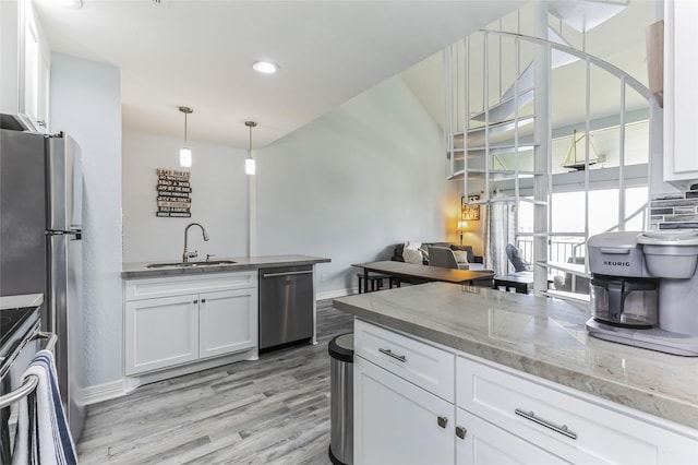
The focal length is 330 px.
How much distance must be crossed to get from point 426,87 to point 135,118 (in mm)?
5873

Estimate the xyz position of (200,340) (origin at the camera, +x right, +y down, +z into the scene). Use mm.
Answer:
(-1286, 928, 2812)

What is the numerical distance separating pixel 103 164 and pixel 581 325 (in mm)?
2966

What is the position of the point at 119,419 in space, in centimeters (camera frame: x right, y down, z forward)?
(-151, 123, 214)

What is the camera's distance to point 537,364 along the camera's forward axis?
849 millimetres

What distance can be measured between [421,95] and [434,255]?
180 inches

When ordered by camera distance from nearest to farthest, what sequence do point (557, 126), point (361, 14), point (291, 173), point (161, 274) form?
point (361, 14) → point (161, 274) → point (291, 173) → point (557, 126)

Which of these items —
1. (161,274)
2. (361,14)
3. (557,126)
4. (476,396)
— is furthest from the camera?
(557,126)

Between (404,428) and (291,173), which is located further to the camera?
(291,173)

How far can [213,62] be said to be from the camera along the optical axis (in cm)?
230

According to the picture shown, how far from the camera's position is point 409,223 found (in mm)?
7375

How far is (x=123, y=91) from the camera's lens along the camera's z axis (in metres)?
2.75

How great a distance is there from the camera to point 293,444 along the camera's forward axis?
6.28 ft

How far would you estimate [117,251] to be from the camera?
2.41 metres

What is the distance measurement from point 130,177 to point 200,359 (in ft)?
8.28

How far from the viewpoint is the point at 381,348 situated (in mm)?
1385

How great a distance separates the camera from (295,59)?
2.27 m

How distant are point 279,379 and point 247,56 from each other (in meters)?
2.49

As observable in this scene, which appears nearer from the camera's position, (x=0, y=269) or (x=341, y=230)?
(x=0, y=269)

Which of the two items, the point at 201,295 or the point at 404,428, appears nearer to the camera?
the point at 404,428

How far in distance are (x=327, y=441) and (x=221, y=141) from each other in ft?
12.6

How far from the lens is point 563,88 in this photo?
19.4 ft

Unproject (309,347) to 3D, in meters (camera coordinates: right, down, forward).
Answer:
(-0.42, 1.22, 3.45)
